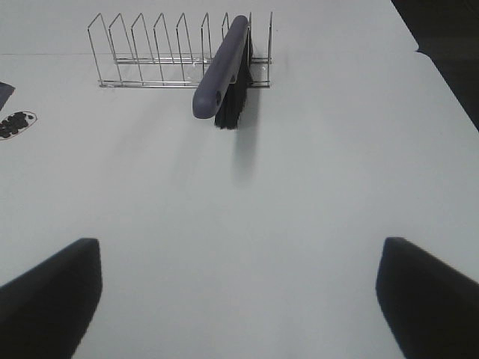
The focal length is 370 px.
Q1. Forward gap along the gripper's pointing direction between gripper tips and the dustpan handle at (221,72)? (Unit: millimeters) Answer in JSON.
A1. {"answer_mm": 358}

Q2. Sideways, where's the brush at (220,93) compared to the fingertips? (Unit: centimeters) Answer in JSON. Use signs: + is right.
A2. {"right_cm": -1.5}

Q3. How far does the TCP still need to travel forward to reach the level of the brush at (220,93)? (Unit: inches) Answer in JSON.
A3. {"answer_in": 12.7}

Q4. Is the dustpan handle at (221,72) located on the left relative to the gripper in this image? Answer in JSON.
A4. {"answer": true}

